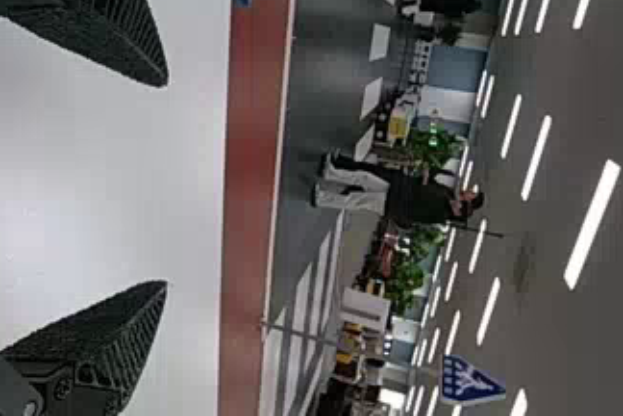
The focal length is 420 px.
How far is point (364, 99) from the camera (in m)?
6.886
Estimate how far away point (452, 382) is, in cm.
316.3
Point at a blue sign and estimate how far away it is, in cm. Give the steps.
Position in the image: (468, 388)
Edges: (439, 377), (502, 386)
Apparent size = √((502 - 439)² + (386 - 377)²) = 64 px
Real size ≈ 48.0 cm
Distance = focal length · real size / apparent size = 420 · 48.0 / 64 = 315.0 cm
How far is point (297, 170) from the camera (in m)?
3.838
